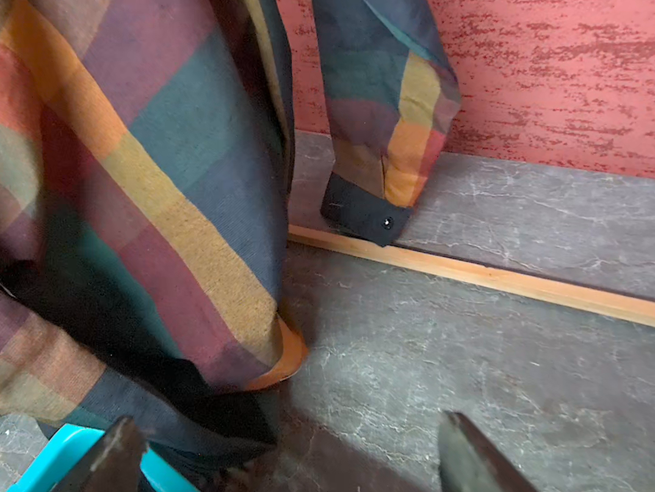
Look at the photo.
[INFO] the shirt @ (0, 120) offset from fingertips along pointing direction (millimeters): 100
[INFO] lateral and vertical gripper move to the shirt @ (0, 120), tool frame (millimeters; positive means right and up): [-117, 42]
